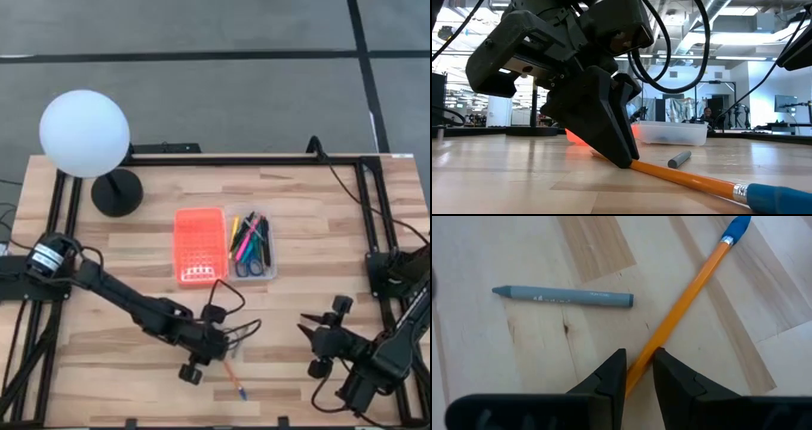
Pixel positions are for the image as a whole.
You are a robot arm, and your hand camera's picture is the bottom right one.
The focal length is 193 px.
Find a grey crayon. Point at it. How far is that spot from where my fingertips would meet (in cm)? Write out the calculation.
Where the fingertips would meet: at (641, 358), depth ≈ 11.0 cm
Grey crayon: at (563, 296), depth ≈ 8.9 cm
Ahead = object depth - fingertip depth = 8.9 - 11.0 = -2.1 cm
Right of the fingertips ≈ -3.8 cm
Down from the fingertips ≈ -3.2 cm
Distance = sqrt(ahead^2 + right^2 + down^2) = sqrt((-2.1)^2 + (-3.8)^2 + (-3.2)^2) = 5.4 cm
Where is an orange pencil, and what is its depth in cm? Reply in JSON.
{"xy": [687, 293], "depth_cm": 9.1}
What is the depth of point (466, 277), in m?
0.093
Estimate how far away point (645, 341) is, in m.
0.089
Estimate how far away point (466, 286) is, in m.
0.093
